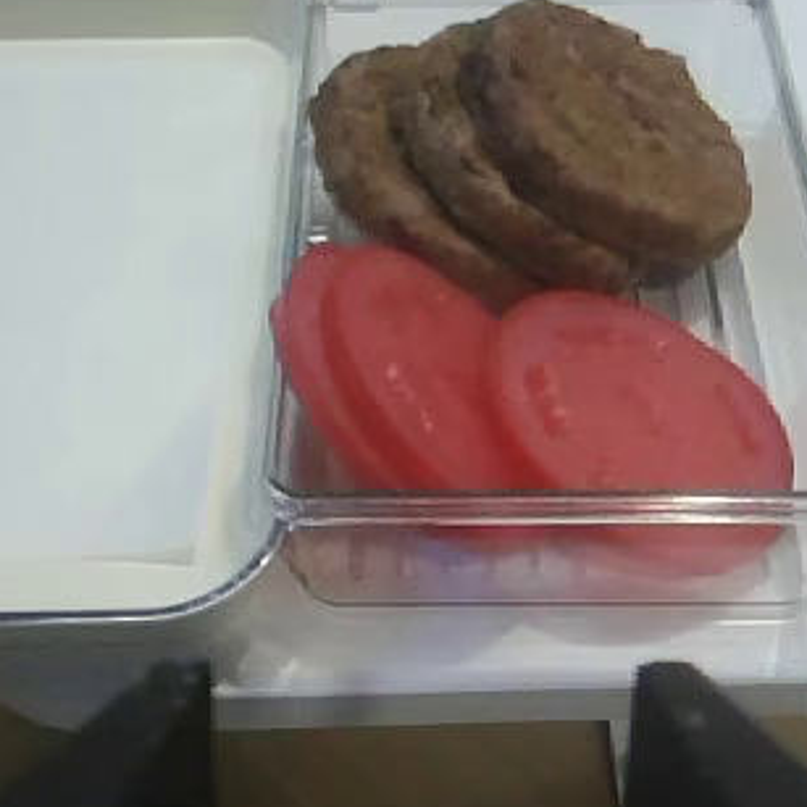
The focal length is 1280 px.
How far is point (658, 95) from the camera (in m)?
0.370
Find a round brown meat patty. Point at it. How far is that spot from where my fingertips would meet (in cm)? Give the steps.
Where the fingertips would meet: pixel (420, 754), depth ≈ 12.2 cm
Round brown meat patty: pixel (595, 122), depth ≈ 34.1 cm
Forward = object depth - fingertip depth = 34.1 - 12.2 = 21.9 cm
Right of the fingertips ≈ 4.6 cm
Down from the fingertips ≈ -12.3 cm
Straight-line distance = √(forward² + right² + down²) = √(21.9² + 4.6² + (-12.3)²) = 25.5 cm
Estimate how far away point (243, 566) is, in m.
0.285
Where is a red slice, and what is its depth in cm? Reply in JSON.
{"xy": [298, 314], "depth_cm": 28.4}
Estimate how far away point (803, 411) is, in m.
0.343
